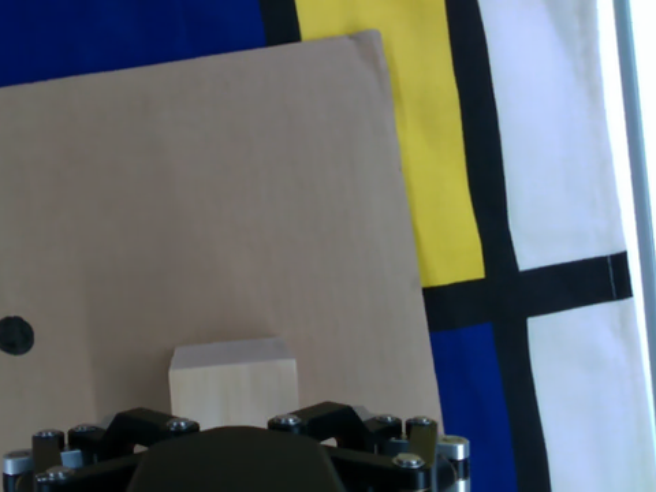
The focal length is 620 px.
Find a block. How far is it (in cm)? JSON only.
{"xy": [234, 388], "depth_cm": 28.5}
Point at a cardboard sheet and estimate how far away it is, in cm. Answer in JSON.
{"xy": [157, 207], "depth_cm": 34.4}
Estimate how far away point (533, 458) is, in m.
0.367
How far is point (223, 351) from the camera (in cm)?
31.9
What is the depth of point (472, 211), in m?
0.359
